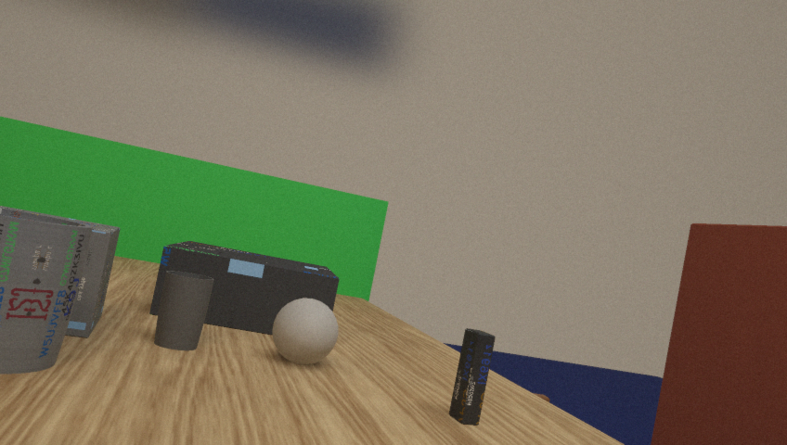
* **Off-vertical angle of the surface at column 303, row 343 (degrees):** 13 degrees
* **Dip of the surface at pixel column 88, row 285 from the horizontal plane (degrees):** 90 degrees
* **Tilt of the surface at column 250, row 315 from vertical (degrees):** 0 degrees
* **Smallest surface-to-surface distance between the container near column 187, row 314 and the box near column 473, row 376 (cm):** 18 cm
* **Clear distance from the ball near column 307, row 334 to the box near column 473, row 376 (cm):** 10 cm
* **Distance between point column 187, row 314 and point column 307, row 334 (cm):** 8 cm
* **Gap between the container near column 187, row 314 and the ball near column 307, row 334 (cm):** 5 cm
